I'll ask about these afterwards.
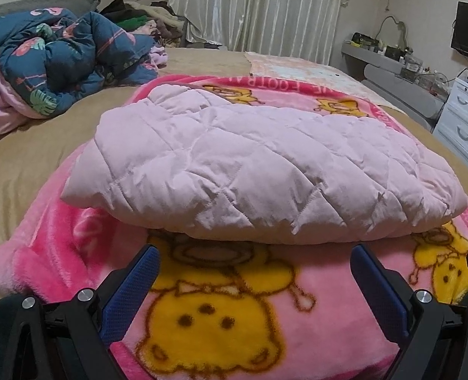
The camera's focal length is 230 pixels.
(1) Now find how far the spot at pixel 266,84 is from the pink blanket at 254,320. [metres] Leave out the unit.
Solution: 0.77
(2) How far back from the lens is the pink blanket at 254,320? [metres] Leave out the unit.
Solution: 0.21
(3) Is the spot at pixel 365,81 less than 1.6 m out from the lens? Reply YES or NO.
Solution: NO
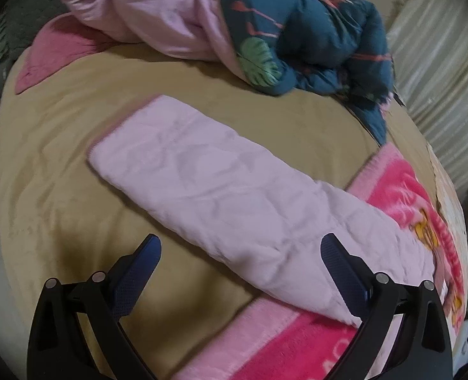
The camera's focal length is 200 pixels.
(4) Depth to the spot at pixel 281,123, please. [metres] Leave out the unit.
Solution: 0.34
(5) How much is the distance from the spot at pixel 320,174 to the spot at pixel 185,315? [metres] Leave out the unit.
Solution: 0.28
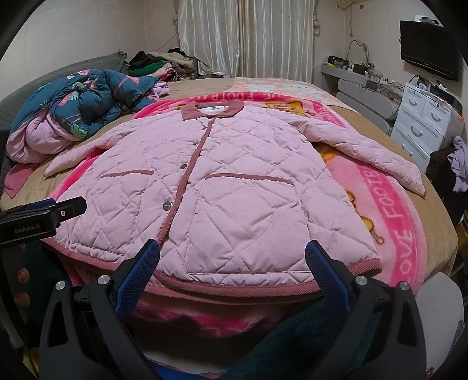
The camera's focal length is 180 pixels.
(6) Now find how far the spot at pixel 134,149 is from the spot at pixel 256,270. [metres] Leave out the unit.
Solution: 0.41
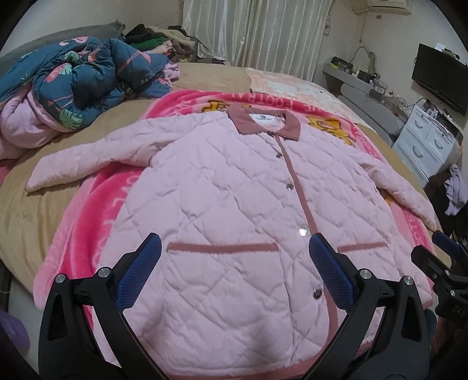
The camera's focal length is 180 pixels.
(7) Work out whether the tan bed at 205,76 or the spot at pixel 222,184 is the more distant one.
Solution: tan bed at 205,76
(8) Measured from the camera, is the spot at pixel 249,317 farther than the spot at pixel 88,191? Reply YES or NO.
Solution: NO
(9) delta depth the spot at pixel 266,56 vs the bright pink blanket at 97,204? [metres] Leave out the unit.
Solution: 1.92
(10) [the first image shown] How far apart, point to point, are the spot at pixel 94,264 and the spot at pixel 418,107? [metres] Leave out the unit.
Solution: 2.08
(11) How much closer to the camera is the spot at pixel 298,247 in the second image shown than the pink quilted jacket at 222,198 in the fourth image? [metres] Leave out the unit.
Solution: 0.11
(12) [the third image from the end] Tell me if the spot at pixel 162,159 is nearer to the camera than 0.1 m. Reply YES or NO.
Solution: NO
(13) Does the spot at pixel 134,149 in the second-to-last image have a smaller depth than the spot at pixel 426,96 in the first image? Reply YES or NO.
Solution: YES
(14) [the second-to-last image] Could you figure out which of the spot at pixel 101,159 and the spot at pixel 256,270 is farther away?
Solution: spot at pixel 101,159
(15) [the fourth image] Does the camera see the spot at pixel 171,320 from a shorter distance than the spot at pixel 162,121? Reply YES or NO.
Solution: YES
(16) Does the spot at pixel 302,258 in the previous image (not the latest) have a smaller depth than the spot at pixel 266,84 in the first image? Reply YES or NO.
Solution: YES
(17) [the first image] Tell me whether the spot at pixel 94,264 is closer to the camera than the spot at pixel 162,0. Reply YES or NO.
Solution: YES
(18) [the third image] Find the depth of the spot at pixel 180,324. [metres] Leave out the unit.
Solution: 0.20
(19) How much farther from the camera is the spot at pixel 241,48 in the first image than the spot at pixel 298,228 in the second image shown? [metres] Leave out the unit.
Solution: 2.26
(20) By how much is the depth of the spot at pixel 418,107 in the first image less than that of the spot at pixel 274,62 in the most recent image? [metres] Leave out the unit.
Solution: 0.90
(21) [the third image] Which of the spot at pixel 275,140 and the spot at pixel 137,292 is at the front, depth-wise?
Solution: spot at pixel 137,292
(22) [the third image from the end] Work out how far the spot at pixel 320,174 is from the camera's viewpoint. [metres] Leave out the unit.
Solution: 0.31
